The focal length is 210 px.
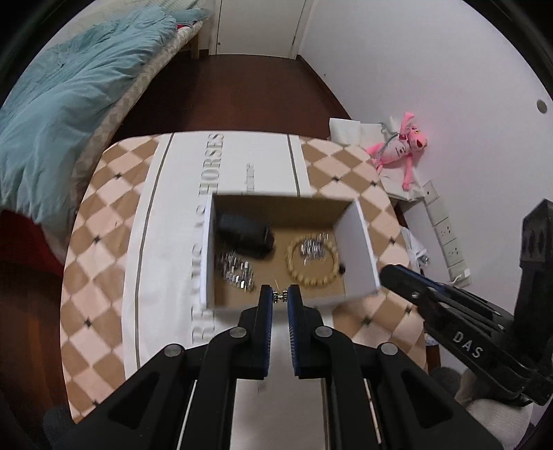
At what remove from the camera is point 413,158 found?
2.431 ft

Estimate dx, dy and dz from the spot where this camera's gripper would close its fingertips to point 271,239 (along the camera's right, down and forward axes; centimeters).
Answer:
(-0.7, -3.1, 12.0)

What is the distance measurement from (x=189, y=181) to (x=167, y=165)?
57mm

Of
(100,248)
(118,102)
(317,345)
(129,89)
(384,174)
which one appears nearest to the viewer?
(317,345)

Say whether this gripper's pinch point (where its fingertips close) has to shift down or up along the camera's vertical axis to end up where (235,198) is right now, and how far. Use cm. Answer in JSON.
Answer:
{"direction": "up", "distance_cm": 7.5}

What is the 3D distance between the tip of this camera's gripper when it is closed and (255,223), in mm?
114

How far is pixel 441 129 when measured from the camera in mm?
557

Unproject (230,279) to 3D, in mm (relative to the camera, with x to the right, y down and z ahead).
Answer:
(-57, 53, 246)

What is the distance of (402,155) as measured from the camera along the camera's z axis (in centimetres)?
72.3

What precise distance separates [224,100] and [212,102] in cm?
7.8

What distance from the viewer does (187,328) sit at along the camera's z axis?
213mm

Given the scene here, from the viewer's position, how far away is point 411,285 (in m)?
0.128

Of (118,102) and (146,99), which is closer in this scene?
(118,102)

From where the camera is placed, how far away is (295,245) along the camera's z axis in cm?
27.8

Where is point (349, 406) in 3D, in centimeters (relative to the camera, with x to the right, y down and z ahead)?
(1.8, 4.3, 3.9)

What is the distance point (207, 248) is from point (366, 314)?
0.225 metres

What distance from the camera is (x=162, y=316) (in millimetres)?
211

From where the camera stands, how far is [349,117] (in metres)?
1.155

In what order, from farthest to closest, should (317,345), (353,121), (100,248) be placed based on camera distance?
(353,121) > (100,248) > (317,345)

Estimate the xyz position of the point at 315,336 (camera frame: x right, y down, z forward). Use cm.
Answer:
(1.4, 3.7, 7.0)

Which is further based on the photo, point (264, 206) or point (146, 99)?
point (146, 99)

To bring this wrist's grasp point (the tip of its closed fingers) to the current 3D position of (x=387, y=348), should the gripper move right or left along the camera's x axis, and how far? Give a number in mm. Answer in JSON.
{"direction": "right", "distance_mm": 38}

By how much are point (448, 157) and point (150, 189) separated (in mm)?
910

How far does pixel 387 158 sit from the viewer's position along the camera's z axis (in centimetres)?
75.7

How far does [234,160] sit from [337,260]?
224 millimetres

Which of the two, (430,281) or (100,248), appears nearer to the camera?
(430,281)

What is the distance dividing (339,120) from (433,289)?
3.168 ft
